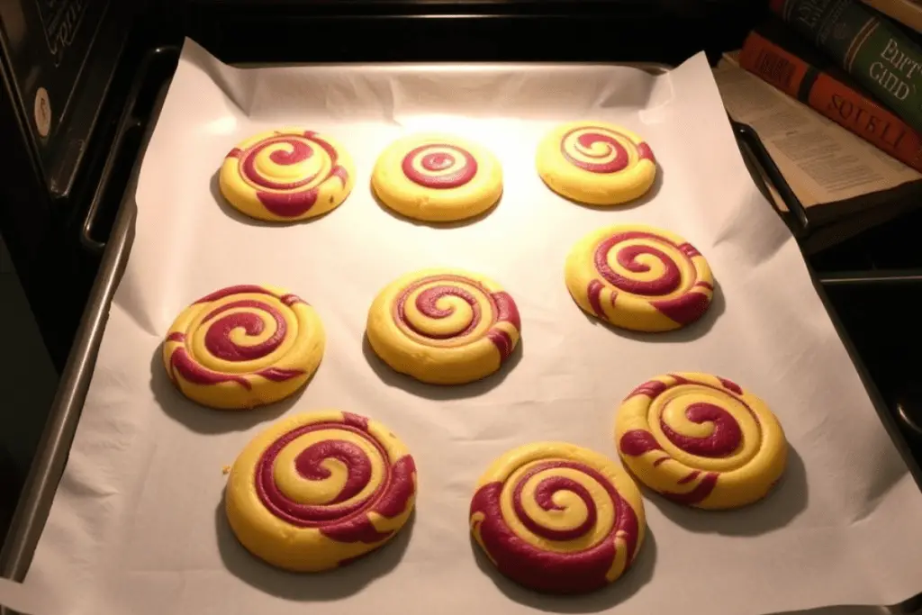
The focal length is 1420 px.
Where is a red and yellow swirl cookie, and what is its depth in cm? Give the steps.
Pixel: (320, 490)
Opposite edges: (229, 515), (415, 465)
Apparent span = sqrt((415 - 229)^2 + (515 - 465)^2) = 193 px
Actual span ≈ 7.4 cm
Distance from the camera = focal length * actual span / apparent span = 1420 * 7.4 / 193 = 54.4 cm
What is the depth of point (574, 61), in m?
0.760
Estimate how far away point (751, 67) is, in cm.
76.7
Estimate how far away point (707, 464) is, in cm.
56.3
